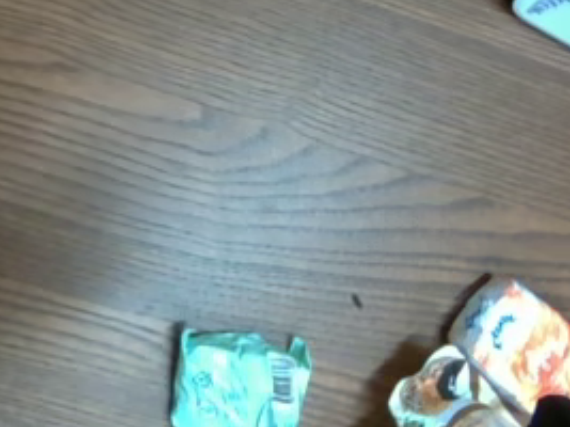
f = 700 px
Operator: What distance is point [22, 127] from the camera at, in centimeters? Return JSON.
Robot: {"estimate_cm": 36.2}
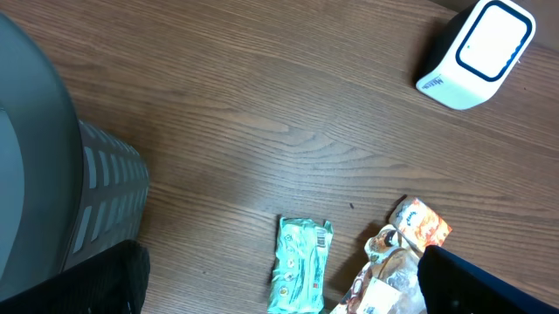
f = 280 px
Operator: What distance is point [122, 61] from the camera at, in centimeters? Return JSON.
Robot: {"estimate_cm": 36.5}
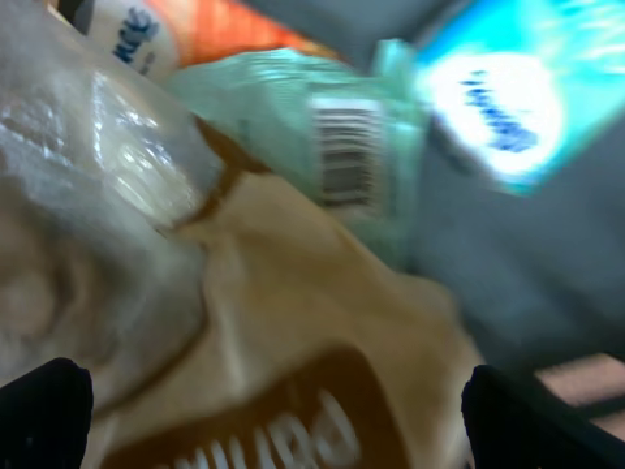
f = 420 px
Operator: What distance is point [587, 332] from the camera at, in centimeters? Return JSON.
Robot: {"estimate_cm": 17.2}
